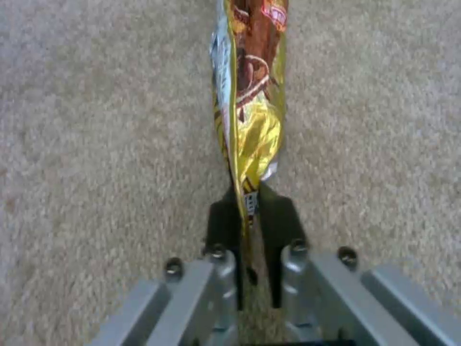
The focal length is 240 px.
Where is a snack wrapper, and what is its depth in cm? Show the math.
Pixel: (247, 51)
Edges: (217, 130), (282, 132)
Size in pixels = sqrt((282 - 217)^2 + (132 - 130)^2) = 65 px
True size: about 3.7 cm
Depth = focal length * true size / size in pixels = 240 * 3.7 / 65 = 13.7 cm
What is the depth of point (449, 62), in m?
0.18
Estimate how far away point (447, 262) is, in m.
0.12
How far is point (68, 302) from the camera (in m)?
0.11
